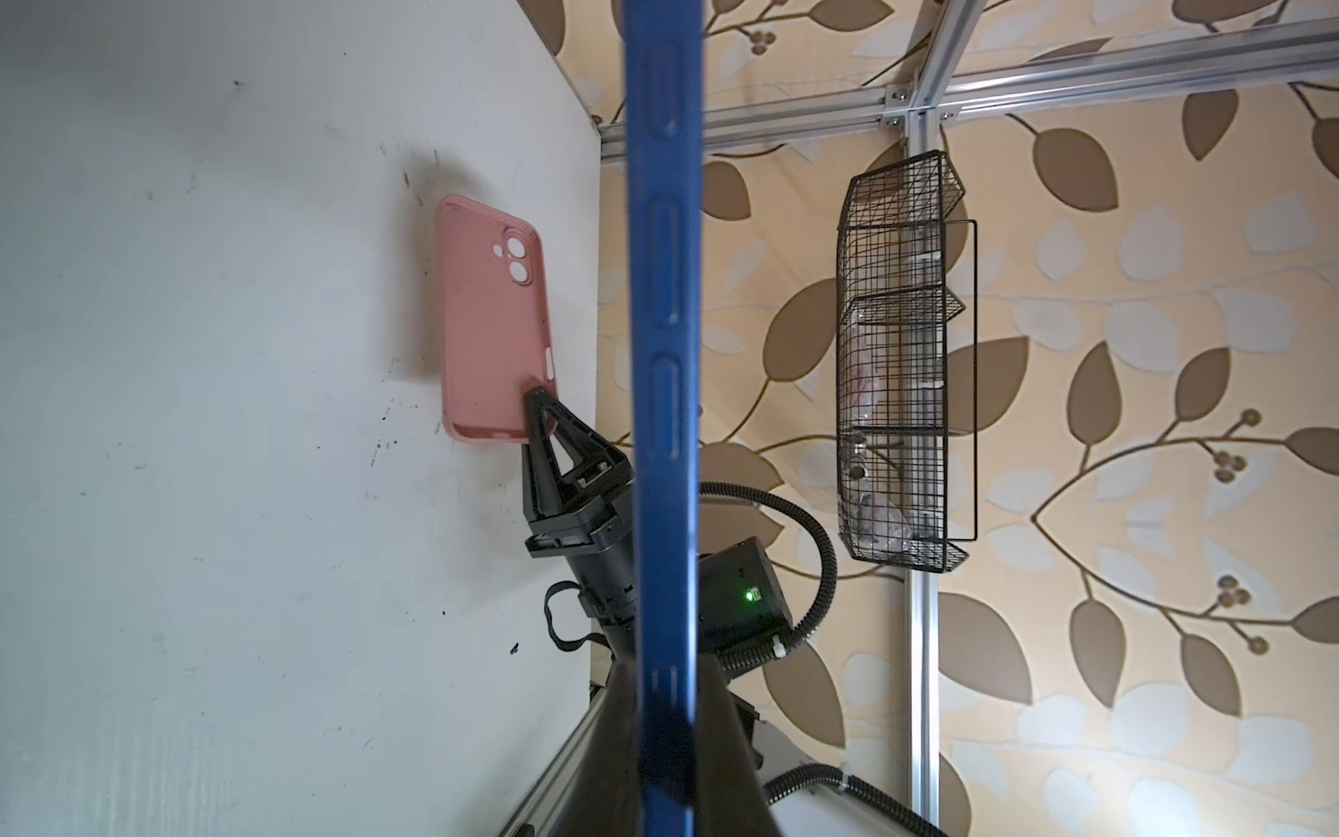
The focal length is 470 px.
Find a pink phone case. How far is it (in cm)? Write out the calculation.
Pixel: (490, 254)
Edge pixels: (493, 209), (501, 440)
Span in the image = sqrt((501 - 493)^2 + (440 - 209)^2) = 231 px
Physical span: about 16.9 cm
Depth = focal length * physical span / span in the image = 470 * 16.9 / 231 = 34.4 cm
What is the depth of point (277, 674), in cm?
22.8
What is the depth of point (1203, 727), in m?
0.502
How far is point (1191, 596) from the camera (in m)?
0.509
